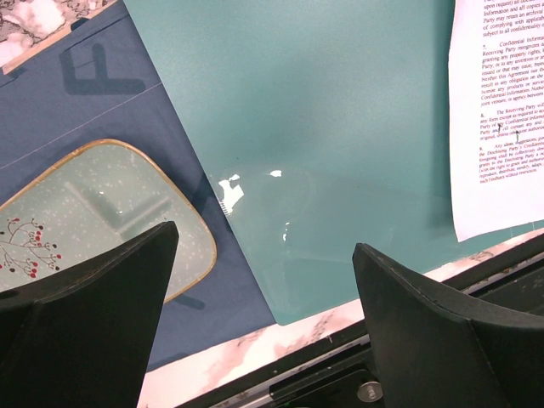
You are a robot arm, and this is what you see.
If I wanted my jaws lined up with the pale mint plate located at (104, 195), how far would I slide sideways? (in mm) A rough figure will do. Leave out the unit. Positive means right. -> -129
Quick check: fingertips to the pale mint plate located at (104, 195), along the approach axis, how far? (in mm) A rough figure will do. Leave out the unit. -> 97
